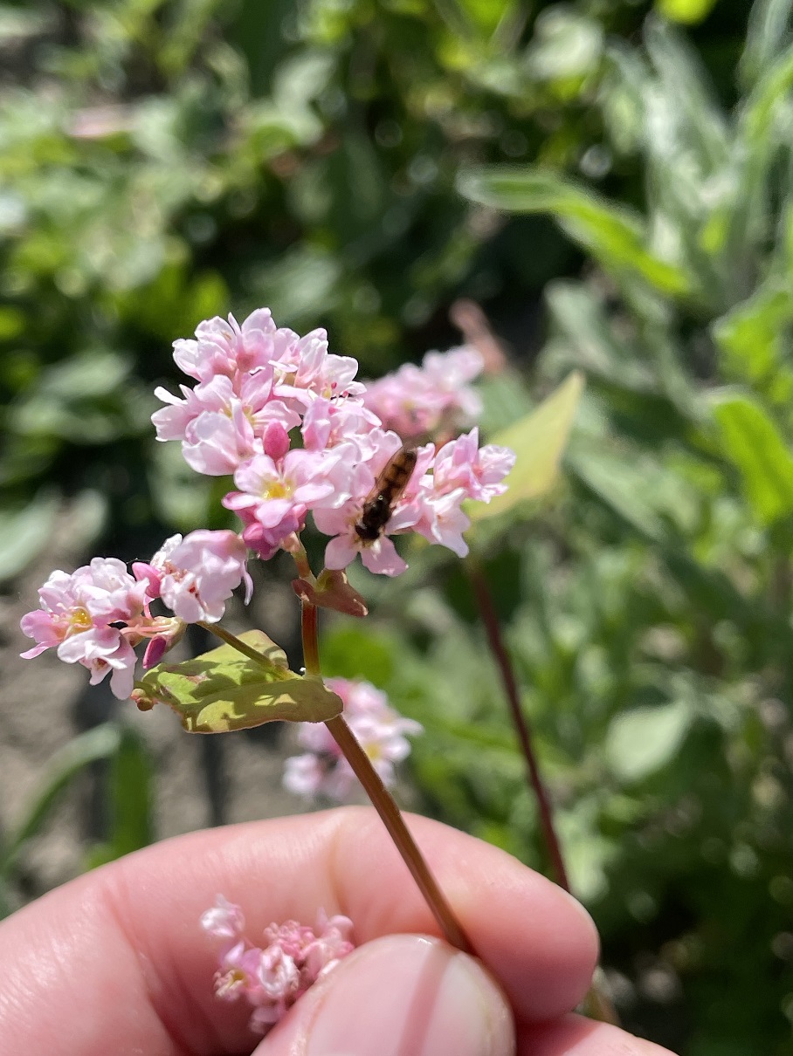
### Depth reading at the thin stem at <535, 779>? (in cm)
About 14.5 cm

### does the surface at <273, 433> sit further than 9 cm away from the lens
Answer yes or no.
Yes

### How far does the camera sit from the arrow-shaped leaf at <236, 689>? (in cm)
About 11.0 cm

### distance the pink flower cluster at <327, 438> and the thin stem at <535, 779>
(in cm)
About 5.1 cm

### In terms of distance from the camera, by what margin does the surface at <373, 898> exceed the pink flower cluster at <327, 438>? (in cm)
About 4.0 cm

